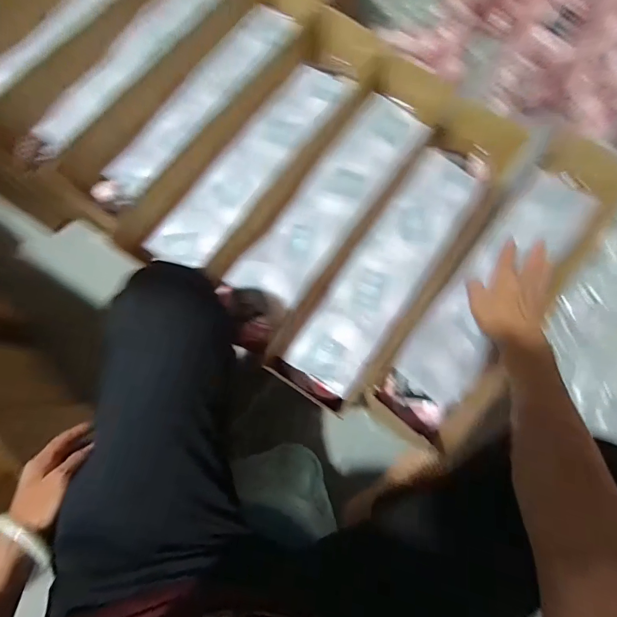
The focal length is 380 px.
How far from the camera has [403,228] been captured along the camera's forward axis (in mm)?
595

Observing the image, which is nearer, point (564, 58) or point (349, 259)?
point (349, 259)

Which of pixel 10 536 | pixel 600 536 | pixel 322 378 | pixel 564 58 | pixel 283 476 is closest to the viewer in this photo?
pixel 600 536

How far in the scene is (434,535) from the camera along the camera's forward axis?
487mm

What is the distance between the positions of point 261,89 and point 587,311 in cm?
79.5

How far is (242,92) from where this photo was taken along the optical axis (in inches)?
23.33

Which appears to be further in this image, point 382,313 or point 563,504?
point 382,313

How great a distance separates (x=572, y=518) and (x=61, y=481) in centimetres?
49.4

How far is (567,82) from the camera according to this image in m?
0.844

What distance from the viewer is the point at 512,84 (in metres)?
0.838

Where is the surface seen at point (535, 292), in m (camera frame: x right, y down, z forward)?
(0.268, -0.019, 0.446)

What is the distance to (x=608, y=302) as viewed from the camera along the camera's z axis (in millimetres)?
792

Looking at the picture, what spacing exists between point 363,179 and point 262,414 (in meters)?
0.468

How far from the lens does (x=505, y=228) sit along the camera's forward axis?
753mm

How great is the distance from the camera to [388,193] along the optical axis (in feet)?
1.966

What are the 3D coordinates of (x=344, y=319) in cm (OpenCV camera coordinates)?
(5.5, 1.7, 57.0)

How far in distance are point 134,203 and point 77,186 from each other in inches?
4.76

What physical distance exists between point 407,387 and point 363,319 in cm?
11.9

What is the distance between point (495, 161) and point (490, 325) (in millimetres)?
331

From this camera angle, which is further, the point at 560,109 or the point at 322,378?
the point at 560,109

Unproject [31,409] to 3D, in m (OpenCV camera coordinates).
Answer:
(-0.423, 0.154, 0.575)

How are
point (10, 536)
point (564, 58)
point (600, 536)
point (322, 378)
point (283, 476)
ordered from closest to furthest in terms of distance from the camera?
point (600, 536), point (10, 536), point (322, 378), point (283, 476), point (564, 58)

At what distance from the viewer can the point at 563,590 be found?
11.30 inches
